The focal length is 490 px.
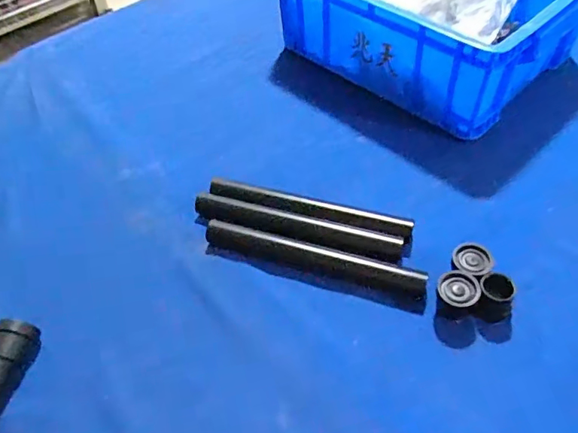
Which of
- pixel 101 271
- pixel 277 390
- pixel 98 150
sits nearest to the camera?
pixel 277 390

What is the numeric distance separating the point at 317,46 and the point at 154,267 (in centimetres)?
37.5

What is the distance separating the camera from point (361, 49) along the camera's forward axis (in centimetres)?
61.7

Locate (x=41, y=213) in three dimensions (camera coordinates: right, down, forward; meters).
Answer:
(-0.281, -0.004, 0.555)

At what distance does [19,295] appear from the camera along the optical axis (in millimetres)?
480

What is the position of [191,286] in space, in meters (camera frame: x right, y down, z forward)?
(-0.094, 0.068, 0.474)

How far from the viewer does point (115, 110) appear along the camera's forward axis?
2.138 feet

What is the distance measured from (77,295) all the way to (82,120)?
0.271 metres

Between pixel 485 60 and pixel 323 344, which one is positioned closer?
pixel 323 344

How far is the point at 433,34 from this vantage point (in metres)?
0.523

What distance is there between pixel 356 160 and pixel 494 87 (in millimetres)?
167

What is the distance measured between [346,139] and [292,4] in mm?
213

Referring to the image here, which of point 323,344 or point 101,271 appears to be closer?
point 323,344

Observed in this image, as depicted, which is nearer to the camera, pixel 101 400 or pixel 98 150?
pixel 101 400

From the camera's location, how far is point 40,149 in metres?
0.615

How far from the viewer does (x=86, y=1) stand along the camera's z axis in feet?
6.634

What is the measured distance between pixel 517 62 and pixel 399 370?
0.350 m

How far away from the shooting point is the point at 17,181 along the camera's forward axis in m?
0.585

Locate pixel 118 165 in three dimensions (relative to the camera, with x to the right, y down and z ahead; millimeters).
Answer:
(-205, -62, 590)

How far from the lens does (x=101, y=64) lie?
2.355 feet

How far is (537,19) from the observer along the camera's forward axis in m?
0.503

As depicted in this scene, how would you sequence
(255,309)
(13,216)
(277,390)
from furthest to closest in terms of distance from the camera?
(13,216) → (255,309) → (277,390)

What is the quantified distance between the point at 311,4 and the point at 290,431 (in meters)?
0.506
